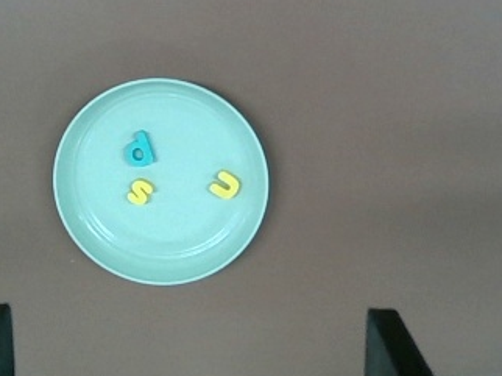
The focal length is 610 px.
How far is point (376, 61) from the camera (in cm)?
55.8
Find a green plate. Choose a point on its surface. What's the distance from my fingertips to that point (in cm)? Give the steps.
Where the fingertips would meet: at (195, 322), depth ~ 16.4 cm
Green plate: at (183, 239), depth ~ 58.6 cm
Ahead = object depth - fingertip depth = 58.6 - 16.4 = 42.2 cm
Right of the fingertips ~ -3.9 cm
Down from the fingertips ~ 7.3 cm
Total distance = sqrt(ahead**2 + right**2 + down**2) = sqrt(42.2**2 + (-3.9)**2 + 7.3**2) = 43.0 cm
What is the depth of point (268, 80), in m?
0.563
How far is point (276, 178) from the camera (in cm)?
58.0
